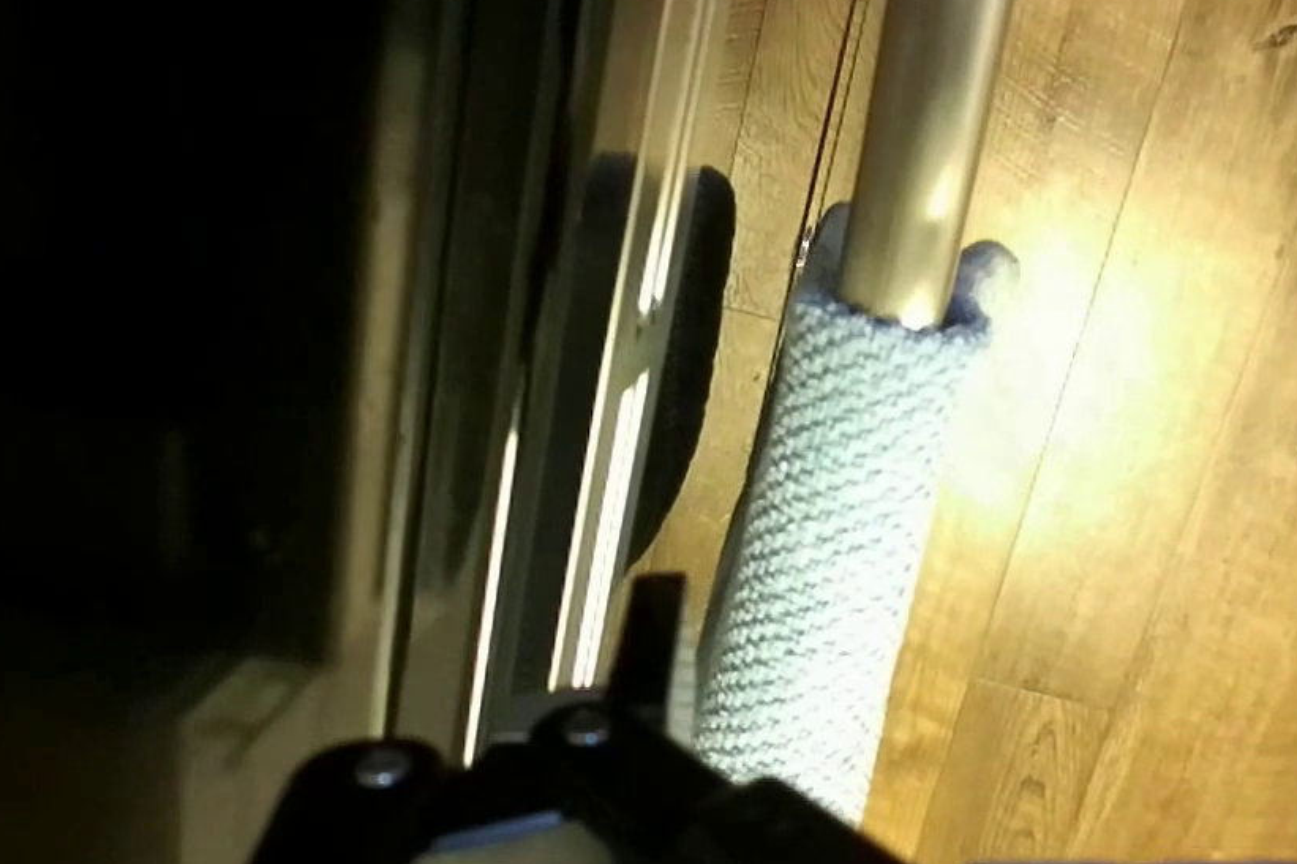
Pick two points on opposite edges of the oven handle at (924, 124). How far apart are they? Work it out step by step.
Physical span ≈ 2.2 cm
Edge pixels: (868, 115), (983, 135)
Span in the image = √((983 − 868)² + (135 − 115)²) = 117 px
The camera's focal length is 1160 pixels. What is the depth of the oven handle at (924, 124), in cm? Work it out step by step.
Depth = focal length × physical span / span in the image = 1160 × 2.2 / 117 = 21.8 cm
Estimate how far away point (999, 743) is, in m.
1.236
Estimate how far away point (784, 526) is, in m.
0.251
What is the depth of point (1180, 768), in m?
1.223
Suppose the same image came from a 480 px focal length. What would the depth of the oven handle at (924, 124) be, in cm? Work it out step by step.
Depth = focal length × physical span / span in the image = 480 × 2.2 / 117 = 9.0 cm
